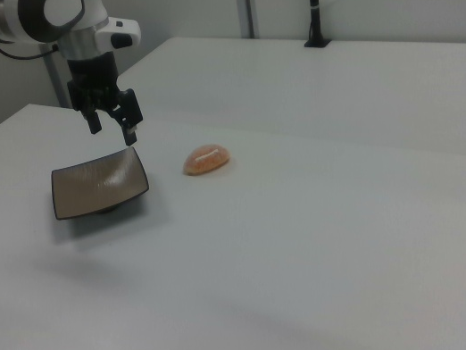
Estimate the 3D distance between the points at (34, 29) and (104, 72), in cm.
16.2
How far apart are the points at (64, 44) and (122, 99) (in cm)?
12.2
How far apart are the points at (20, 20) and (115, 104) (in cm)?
23.8
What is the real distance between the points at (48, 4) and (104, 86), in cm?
18.4
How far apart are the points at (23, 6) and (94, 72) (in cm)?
17.6
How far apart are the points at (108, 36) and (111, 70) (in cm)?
6.3
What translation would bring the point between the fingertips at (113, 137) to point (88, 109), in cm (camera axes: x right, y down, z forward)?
-4.0, -4.8, -2.1
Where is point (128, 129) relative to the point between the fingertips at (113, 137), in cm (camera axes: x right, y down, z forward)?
3.5, -1.2, -5.6
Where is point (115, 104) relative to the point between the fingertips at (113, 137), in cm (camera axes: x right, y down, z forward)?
1.2, -5.4, -5.6
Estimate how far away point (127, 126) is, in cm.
90.6
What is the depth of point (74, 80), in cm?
88.0
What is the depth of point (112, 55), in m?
0.874
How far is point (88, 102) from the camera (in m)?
0.919
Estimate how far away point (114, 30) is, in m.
0.830
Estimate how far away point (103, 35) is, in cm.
82.6
